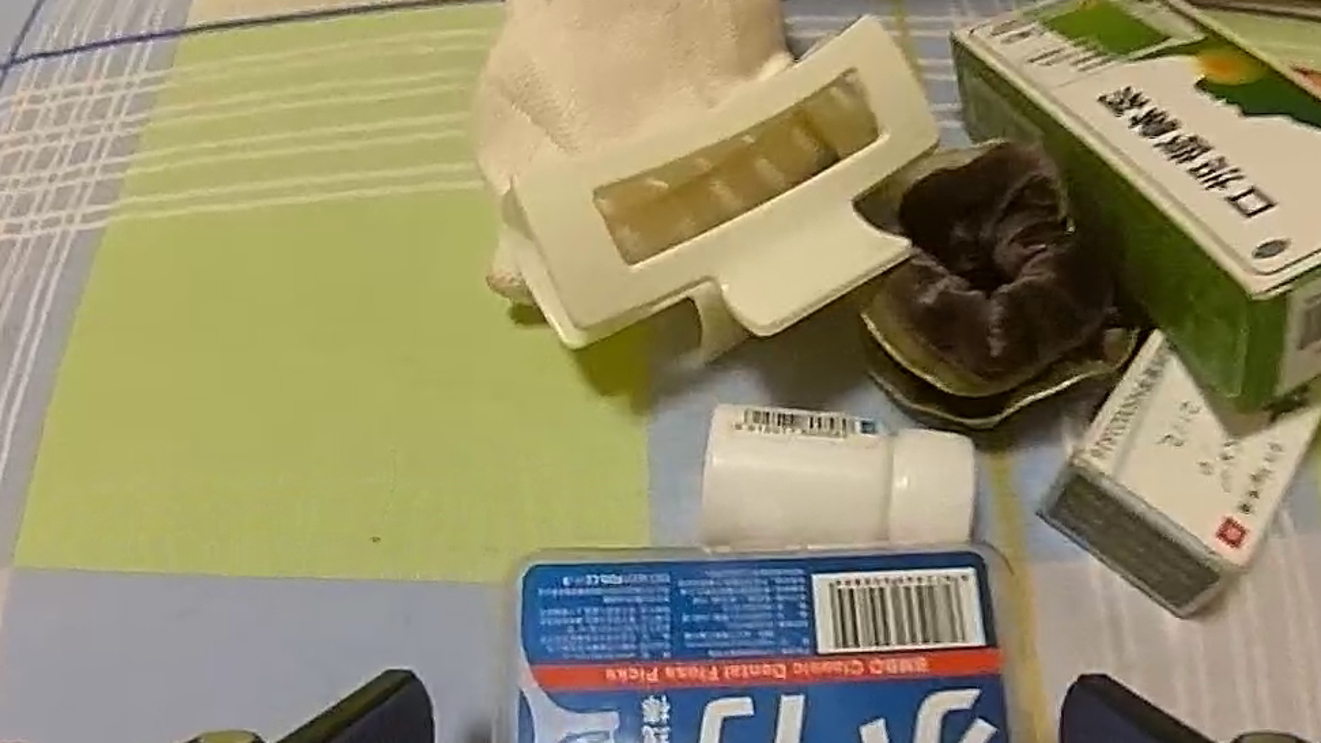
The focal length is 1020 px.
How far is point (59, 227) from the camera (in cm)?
22.7
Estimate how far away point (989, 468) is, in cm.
20.4
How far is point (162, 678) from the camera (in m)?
0.177
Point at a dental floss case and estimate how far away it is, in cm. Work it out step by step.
Position in the image: (767, 732)
Opposite edges: (497, 726), (1019, 719)
Size in pixels = sqrt((1019 - 497)^2 + (726 - 719)^2) = 522 px
True size: about 8.1 cm
Distance from the camera = focal length * true size / size in pixels = 1020 * 8.1 / 522 = 15.8 cm
